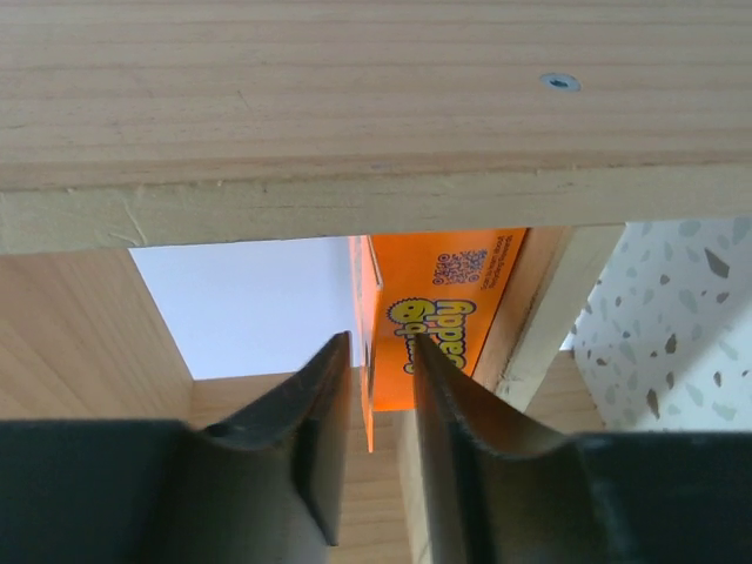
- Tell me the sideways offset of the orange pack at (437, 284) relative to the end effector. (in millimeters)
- 16 millimeters to the right
